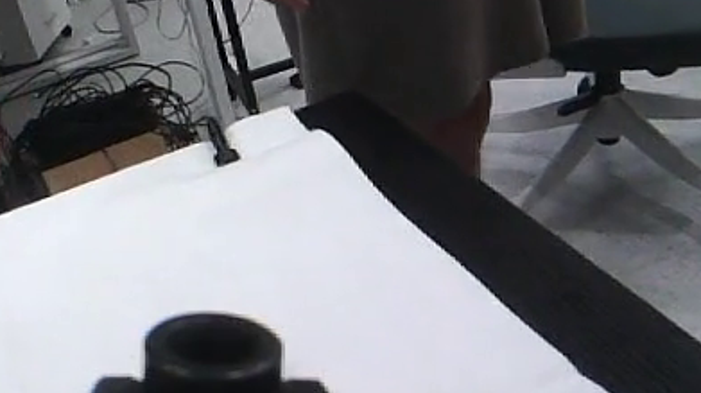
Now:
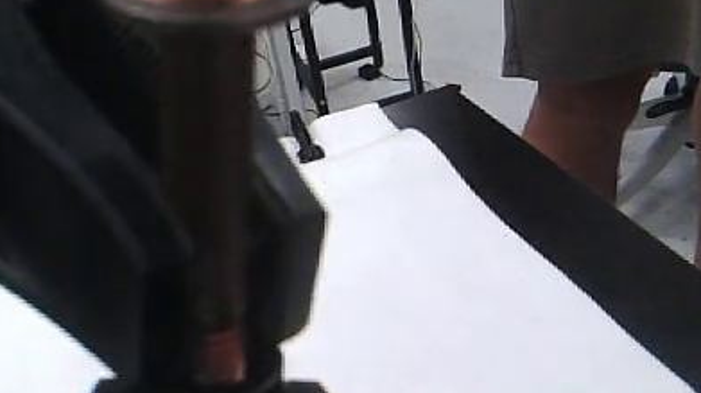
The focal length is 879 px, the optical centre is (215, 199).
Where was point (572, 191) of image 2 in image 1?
[466, 183]
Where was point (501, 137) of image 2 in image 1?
[399, 135]
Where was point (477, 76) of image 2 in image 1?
hidden
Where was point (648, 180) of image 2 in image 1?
[563, 176]
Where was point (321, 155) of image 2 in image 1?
[236, 157]
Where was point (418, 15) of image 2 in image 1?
hidden
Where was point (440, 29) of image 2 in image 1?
hidden
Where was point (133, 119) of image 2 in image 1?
moved
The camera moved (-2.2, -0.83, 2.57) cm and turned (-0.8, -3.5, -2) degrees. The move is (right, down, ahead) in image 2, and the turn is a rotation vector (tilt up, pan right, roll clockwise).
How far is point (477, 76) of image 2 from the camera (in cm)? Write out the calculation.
Match in image 1: hidden, so can't triangulate
Depth: about 239.5 cm
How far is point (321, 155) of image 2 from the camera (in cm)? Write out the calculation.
Match in image 1: (236, 157)
Lens distortion: small
With the camera's turn undone = (236, 157) rotated by (0.8, 3.5, 2) degrees = (292, 146)
Shift in x = 292 - 321 = -29 px
Pixels from centre = 292 - 215 = 77 px
Depth = (focal length * move right - pixels from centre * move ahead) / shift = (879 * (-2.2) - 77 * 2.57) / (-29) = (-1933.8 - 197.89) / (-29) = -2131.69 / (-29) = 73.5 cm
